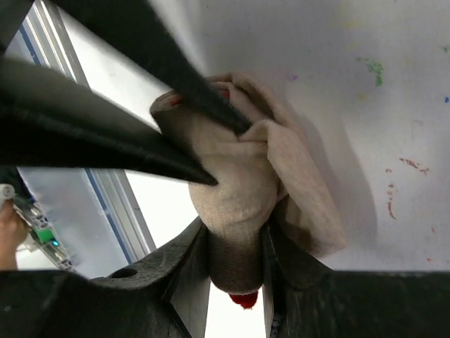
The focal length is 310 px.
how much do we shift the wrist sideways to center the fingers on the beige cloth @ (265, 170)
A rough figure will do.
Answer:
Roughly 1 centimeter to the right for the beige cloth @ (265, 170).
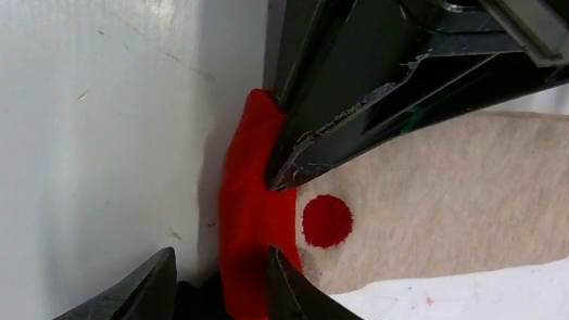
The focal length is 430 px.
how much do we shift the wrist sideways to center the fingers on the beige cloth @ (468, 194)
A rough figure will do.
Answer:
Roughly 11 centimeters to the right for the beige cloth @ (468, 194).
